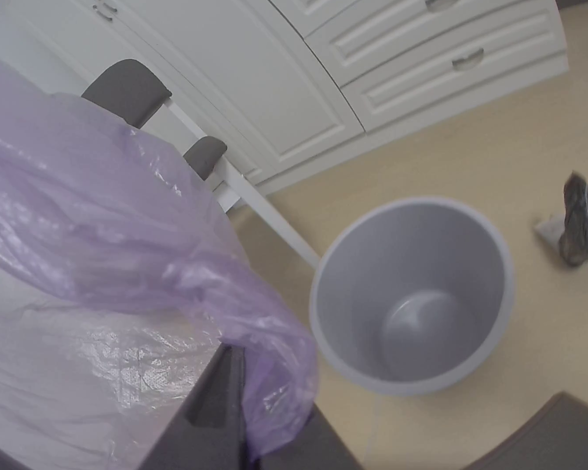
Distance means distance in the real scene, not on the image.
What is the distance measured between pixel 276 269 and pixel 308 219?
21.0 cm

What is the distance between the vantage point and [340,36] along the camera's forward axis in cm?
51.0

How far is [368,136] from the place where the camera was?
30.56 inches

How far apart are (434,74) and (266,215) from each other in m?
0.663

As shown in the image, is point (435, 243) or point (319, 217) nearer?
point (435, 243)

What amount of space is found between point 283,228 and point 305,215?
42.9 centimetres

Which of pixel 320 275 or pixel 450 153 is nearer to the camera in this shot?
pixel 320 275

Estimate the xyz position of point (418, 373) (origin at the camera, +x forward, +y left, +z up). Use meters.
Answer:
(0.352, -0.226, -0.238)

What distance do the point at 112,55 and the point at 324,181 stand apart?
1.004 metres

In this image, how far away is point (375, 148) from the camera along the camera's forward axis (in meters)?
0.811

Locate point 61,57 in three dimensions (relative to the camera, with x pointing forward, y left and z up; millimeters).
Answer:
(502, 1019, 829)

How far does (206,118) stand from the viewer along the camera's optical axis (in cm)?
78.7

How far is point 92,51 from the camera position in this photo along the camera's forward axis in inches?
20.35

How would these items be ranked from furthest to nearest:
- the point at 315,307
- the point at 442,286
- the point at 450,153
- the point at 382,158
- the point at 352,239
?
1. the point at 382,158
2. the point at 450,153
3. the point at 442,286
4. the point at 352,239
5. the point at 315,307

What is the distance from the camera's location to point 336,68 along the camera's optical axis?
1.934 feet

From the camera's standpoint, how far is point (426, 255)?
34.2cm

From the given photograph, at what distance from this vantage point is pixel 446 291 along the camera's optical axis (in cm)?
38.0

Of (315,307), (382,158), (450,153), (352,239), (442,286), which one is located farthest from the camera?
(382,158)

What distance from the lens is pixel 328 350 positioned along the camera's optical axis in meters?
0.236

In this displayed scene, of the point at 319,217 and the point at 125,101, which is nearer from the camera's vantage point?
the point at 125,101

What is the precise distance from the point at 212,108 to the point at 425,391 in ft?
3.087

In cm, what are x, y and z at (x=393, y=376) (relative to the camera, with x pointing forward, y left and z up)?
(37.1, -18.8, -25.1)

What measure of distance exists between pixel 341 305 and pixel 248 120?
72.8 centimetres
